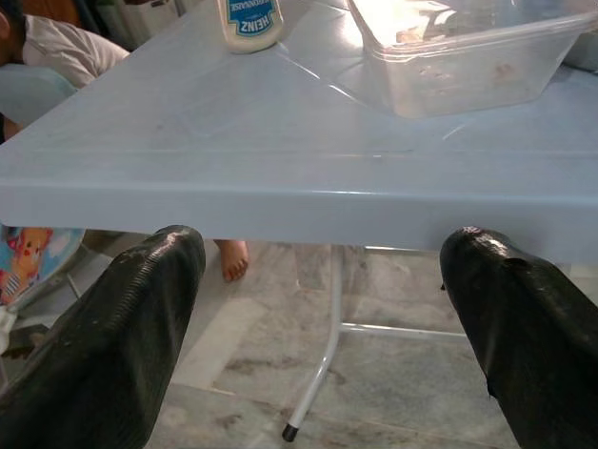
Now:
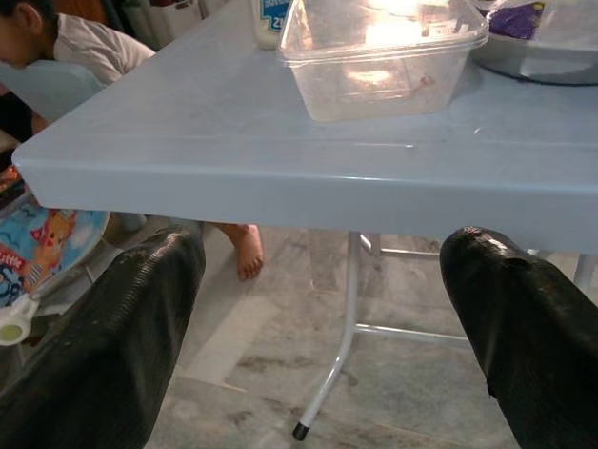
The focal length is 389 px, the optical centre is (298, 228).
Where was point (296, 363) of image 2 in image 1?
[284, 364]
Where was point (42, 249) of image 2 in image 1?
[19, 259]
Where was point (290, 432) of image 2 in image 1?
[280, 433]
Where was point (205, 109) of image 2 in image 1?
[172, 119]
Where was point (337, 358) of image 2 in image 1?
[324, 358]
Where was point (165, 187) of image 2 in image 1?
[130, 204]
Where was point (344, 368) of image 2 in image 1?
[331, 367]
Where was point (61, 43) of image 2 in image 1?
[30, 46]
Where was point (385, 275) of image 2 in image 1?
[370, 273]
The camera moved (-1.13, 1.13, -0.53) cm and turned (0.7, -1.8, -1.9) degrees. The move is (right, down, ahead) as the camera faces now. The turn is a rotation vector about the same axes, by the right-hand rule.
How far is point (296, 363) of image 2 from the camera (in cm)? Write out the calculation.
In image 1: (284, 364)
Lens distortion: small
With the camera's turn undone = (284, 364) rotated by (-0.7, 1.8, 1.9) degrees = (292, 369)
Shift in y = 369 - 363 = 6 px, too small to triangulate
Estimated depth ~ 91.1 cm
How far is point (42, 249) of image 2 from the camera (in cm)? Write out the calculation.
In image 1: (19, 259)
Lens distortion: small
With the camera's turn undone = (19, 259) rotated by (-0.7, 1.8, 1.9) degrees = (36, 254)
Shift in x = 36 - 42 = -6 px, too small to triangulate
Estimated depth ~ 94.5 cm
